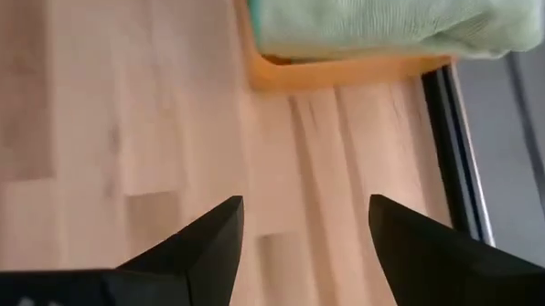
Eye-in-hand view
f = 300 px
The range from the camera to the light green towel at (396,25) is 7.0in.
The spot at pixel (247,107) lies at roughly 9.3in from the camera.
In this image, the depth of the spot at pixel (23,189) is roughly 7.8in.
